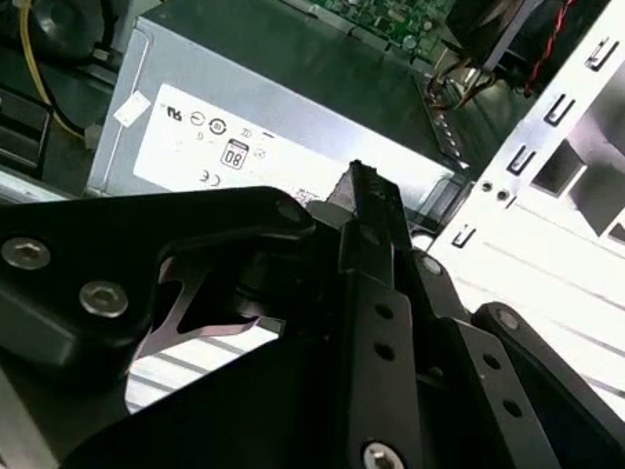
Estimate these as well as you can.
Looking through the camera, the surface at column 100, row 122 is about 315 mm away.
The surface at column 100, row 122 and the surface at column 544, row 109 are 241 mm apart.
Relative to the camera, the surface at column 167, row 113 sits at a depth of 212 mm.
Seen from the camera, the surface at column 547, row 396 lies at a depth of 101 mm.
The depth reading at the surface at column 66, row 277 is 76 mm.
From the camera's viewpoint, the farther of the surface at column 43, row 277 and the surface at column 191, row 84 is the surface at column 191, row 84.
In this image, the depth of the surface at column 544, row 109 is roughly 188 mm.
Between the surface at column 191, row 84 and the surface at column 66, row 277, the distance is 145 mm.
